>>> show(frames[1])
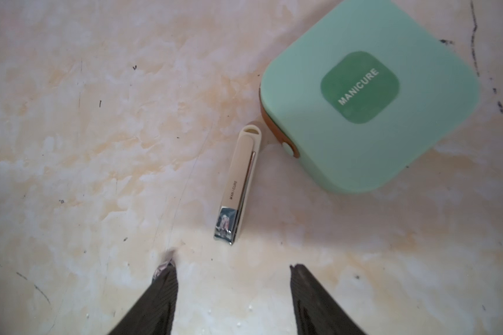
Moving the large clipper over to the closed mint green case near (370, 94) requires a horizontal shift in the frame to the right.
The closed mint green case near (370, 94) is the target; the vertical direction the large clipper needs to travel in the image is up.
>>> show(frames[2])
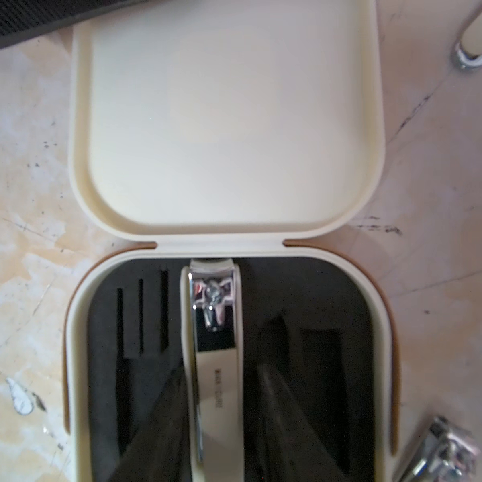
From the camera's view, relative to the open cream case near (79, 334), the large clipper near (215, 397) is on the right.
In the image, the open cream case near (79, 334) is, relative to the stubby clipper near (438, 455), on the left.
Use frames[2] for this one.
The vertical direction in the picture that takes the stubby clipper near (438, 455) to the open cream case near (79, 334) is up.
